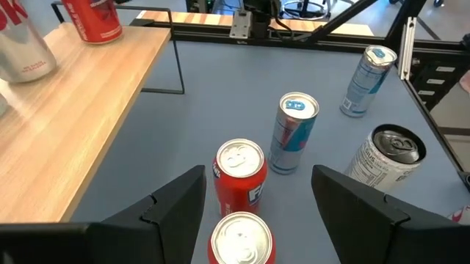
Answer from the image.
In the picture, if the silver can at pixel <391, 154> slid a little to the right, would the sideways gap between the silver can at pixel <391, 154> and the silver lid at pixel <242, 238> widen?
yes
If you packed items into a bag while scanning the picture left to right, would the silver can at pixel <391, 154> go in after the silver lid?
yes
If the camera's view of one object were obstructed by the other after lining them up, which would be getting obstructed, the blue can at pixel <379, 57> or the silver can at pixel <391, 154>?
the blue can
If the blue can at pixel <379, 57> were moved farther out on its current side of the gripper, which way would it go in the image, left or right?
right
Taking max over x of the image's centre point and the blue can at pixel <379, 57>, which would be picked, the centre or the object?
the object
